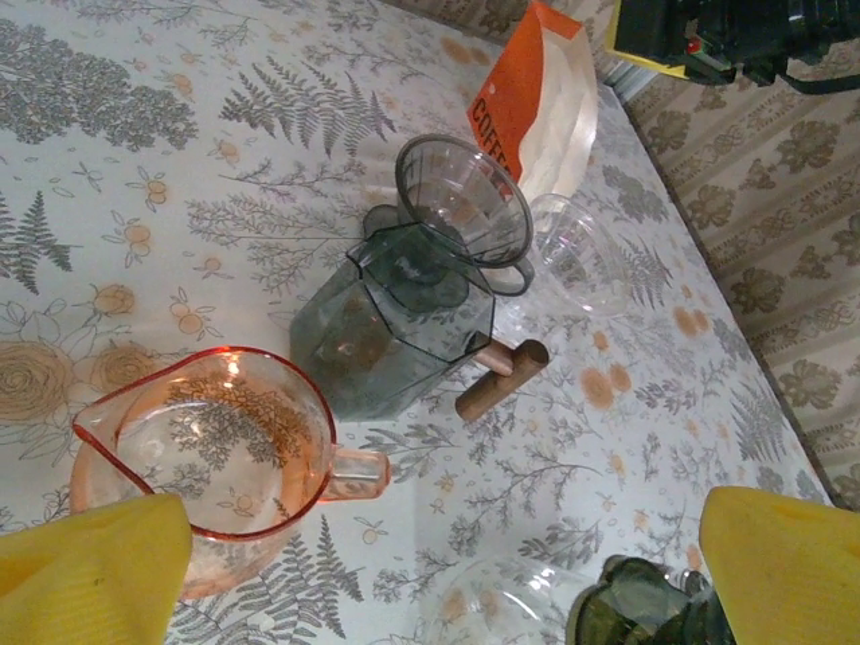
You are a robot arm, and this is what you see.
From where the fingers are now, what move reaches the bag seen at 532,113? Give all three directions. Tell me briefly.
Move 0.082 metres right, 0.038 metres up and 0.417 metres forward.

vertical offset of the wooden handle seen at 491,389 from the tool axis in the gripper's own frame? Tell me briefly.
Go 0.104 metres down.

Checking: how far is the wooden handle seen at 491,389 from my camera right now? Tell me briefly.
0.321 metres.

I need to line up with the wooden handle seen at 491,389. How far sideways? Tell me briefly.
Just about 0.032 metres right.

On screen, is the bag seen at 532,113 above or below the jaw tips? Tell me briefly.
In the picture, the bag seen at 532,113 is above the jaw tips.

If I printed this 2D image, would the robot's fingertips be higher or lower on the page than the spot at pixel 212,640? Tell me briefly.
In the 2D image, the robot's fingertips appear higher than the spot at pixel 212,640.

